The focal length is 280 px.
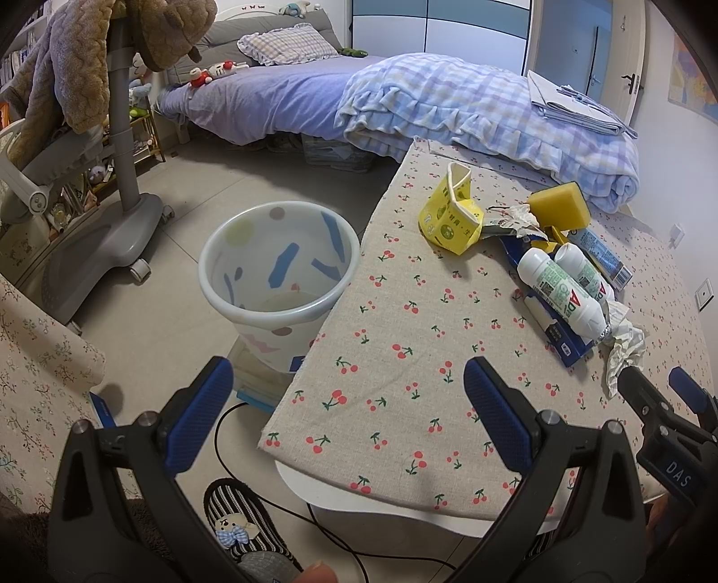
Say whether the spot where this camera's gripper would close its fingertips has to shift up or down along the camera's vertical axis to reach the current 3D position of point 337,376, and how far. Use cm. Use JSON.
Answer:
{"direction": "down", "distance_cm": 3.7}

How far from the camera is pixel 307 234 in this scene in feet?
1.26

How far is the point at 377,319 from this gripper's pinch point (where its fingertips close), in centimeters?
10.9

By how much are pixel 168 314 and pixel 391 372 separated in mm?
623

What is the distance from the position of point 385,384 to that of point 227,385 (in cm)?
13.3

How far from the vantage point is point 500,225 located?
0.978 feet

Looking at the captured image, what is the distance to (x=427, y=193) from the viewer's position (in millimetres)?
372

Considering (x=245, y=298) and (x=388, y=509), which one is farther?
(x=245, y=298)

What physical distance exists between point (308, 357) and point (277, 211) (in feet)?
0.73

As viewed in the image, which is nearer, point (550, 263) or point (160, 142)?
point (550, 263)

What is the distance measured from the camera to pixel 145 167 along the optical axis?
3.998 ft

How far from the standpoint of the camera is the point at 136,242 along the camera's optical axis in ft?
2.10

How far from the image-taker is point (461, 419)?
0.583 ft

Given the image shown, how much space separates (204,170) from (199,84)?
0.45 meters

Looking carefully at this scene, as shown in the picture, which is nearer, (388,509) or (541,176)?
(388,509)

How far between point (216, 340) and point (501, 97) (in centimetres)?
79.1

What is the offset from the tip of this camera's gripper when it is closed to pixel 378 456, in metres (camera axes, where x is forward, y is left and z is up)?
(0.030, -0.021, -0.084)

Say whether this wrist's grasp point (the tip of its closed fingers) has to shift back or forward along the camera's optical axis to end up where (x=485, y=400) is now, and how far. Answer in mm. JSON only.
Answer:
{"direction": "back", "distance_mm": 46}

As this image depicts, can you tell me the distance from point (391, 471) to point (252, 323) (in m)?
0.17

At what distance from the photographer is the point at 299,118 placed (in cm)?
73.7

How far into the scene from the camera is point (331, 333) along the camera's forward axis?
228 mm

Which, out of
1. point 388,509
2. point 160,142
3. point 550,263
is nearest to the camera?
point 388,509

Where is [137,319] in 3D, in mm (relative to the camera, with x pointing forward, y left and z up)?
(575, 560, -99)

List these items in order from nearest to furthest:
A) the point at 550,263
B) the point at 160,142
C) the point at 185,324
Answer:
the point at 550,263 → the point at 185,324 → the point at 160,142

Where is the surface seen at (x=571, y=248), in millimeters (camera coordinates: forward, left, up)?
(228, -246, 37)

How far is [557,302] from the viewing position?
198 millimetres

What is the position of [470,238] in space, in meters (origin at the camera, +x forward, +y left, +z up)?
(0.258, -0.124, 0.044)
